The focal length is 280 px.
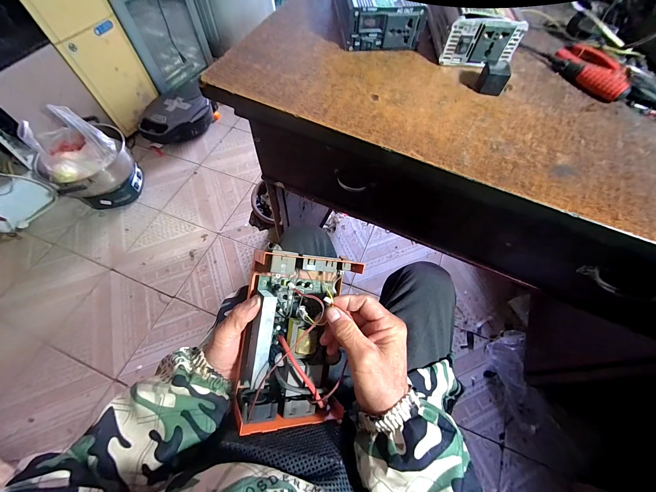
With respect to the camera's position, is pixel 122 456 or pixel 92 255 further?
pixel 92 255

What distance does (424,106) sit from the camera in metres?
0.336

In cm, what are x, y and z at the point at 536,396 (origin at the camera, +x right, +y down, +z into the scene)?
(66.0, 47.5, 87.5)

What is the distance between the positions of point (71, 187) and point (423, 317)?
1327mm

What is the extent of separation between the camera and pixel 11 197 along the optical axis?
1.110 metres

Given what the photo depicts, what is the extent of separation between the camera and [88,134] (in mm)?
1032

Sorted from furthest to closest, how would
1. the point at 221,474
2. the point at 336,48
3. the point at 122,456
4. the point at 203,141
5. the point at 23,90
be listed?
1. the point at 203,141
2. the point at 23,90
3. the point at 336,48
4. the point at 122,456
5. the point at 221,474

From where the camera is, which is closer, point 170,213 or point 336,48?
point 336,48

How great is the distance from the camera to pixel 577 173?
29.5 centimetres

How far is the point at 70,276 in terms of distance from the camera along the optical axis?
3.623ft

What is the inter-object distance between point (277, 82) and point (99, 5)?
4.654 feet

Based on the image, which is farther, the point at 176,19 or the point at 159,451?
the point at 176,19

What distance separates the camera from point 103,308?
1032 mm

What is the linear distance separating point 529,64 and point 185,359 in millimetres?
592

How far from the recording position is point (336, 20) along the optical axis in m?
0.421

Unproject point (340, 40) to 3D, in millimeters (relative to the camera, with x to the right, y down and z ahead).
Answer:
(17, -293, 394)

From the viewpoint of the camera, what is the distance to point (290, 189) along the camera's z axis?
533 millimetres

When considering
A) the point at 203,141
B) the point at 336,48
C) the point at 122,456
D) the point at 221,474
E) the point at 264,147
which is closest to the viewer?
the point at 221,474

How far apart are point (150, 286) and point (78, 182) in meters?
0.492

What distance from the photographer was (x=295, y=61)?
366 mm

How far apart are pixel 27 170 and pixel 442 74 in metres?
1.505

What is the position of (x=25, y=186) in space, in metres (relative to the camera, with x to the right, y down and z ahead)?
(-1.248, -0.244, 1.139)

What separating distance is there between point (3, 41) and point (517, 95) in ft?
5.764
